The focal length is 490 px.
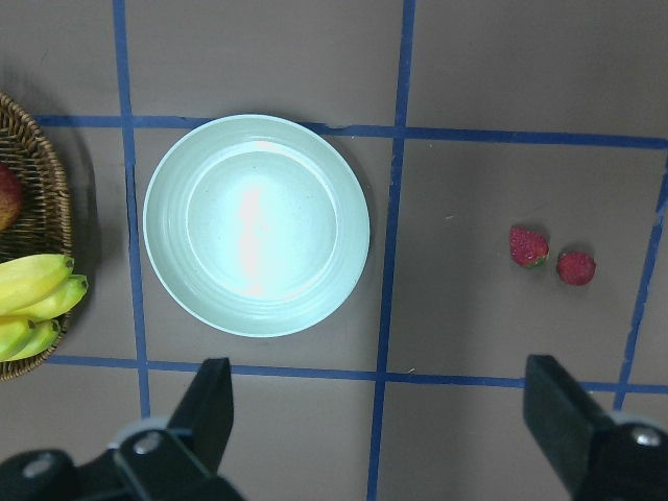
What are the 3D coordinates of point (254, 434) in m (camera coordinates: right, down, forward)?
(-0.090, 0.191, 0.502)

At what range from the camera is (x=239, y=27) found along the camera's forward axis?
402 millimetres

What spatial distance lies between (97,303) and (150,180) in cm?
14.5

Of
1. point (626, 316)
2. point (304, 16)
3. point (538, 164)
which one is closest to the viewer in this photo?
point (304, 16)

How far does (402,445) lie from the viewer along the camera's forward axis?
0.503m

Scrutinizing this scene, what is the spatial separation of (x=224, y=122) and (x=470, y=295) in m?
0.268

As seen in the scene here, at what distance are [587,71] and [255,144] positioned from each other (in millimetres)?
284

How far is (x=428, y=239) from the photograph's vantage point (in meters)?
0.445

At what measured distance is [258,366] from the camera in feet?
1.581

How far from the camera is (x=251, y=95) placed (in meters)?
0.415

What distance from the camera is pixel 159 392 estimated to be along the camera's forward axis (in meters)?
0.491

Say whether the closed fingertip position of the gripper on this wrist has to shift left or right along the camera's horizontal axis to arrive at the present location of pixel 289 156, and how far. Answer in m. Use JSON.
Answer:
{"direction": "left", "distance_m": 0.056}

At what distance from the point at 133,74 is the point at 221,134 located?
9.3 centimetres

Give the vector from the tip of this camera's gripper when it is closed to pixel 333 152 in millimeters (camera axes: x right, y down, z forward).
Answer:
(-19, -118, 242)

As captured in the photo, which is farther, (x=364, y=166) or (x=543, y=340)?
(x=543, y=340)

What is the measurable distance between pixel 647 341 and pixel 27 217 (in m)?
0.587

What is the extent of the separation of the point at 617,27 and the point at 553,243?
0.606ft

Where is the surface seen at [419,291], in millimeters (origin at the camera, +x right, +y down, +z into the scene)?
(72, 40, 458)

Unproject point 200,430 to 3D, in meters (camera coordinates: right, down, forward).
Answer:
(-0.033, 0.042, 0.113)

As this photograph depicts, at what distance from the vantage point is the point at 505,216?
0.438 m

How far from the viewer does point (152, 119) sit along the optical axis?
42.2 centimetres

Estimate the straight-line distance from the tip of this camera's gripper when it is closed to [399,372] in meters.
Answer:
0.335

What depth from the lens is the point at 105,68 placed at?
0.412 meters

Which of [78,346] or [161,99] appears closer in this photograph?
[161,99]

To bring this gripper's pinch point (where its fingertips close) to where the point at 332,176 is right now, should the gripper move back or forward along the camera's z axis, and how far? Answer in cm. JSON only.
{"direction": "forward", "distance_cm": 25.9}

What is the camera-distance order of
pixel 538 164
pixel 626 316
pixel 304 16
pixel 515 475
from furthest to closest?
pixel 515 475 → pixel 626 316 → pixel 538 164 → pixel 304 16

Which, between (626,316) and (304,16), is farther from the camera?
(626,316)
